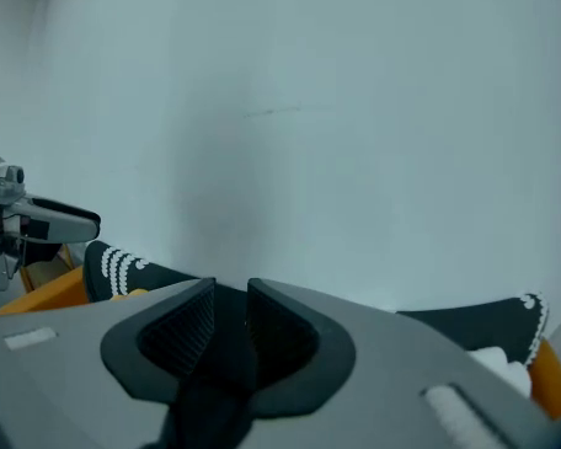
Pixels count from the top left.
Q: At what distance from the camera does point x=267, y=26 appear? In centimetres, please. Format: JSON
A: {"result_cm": 20.3}
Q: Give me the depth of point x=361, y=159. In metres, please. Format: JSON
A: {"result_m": 0.270}
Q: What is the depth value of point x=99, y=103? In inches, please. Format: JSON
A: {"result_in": 12.3}
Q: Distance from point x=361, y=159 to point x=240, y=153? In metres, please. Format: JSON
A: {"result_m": 0.197}
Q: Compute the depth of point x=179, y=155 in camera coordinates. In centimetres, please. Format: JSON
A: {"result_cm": 33.0}
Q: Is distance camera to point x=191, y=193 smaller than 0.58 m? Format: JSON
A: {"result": true}
